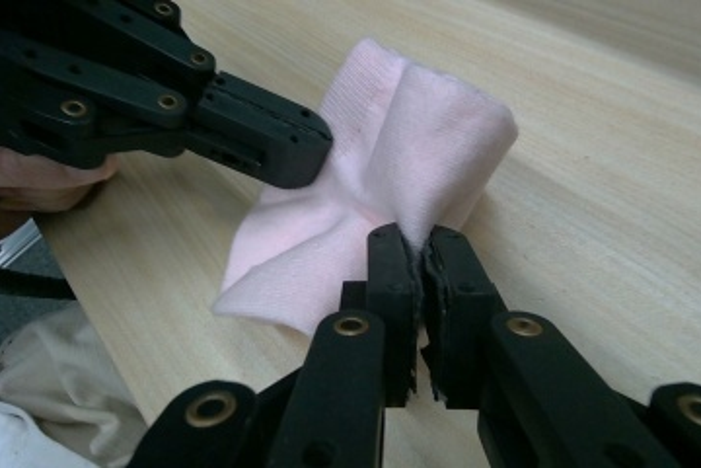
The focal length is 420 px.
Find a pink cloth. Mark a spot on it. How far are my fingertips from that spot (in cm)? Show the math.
Where the fingertips would meet: pixel (410, 266), depth ≈ 11.2 cm
Pink cloth: pixel (425, 131), depth ≈ 9.1 cm
Forward = object depth - fingertip depth = 9.1 - 11.2 = -2.1 cm
Right of the fingertips ≈ 0.2 cm
Down from the fingertips ≈ -3.0 cm
Total distance = √(forward² + right² + down²) = √((-2.1)² + 0.2² + (-3.0)²) = 3.7 cm
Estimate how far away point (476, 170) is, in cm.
9.3
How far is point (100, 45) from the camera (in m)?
0.12
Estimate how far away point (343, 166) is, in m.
0.12
